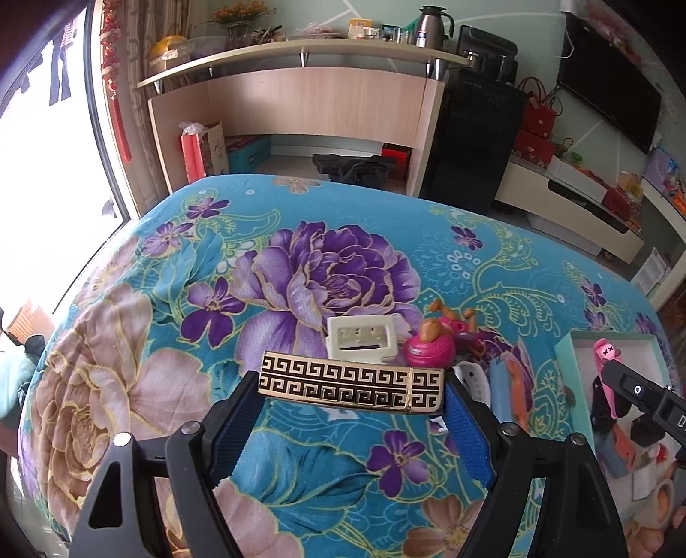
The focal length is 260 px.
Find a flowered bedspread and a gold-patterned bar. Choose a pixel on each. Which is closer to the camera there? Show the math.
Flowered bedspread: pixel (239, 268), depth: about 25.5 cm
Gold-patterned bar: pixel (389, 388), depth: about 10.4 cm
Comparison: 10.4 < 25.5
Closer: gold-patterned bar
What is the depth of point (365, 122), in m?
1.105
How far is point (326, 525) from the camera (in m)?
0.126
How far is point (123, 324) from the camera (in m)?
0.192
